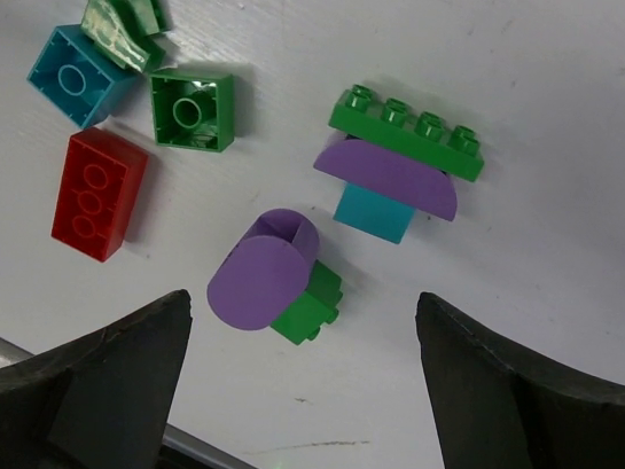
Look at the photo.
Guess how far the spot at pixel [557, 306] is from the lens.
approx. 23.5 cm
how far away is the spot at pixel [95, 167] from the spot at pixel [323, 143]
approx. 11.3 cm
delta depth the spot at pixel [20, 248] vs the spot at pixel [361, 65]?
approx. 8.6 cm
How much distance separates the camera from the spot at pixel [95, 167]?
approx. 22.2 cm
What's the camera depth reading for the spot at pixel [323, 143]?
approx. 21.7 cm
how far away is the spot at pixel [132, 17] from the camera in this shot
approx. 20.0 cm
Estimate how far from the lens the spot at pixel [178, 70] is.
approx. 20.2 cm
